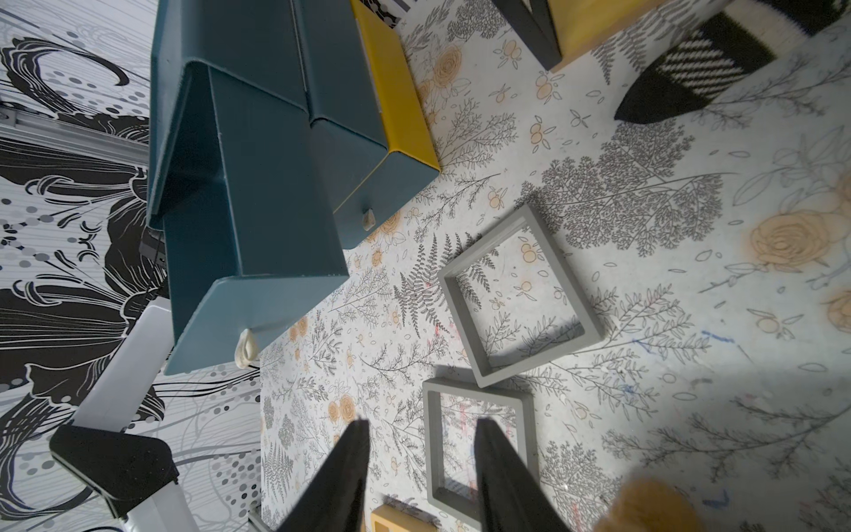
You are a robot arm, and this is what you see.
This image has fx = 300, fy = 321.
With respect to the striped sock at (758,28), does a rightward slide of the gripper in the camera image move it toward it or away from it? toward it
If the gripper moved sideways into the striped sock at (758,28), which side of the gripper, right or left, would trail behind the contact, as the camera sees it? left
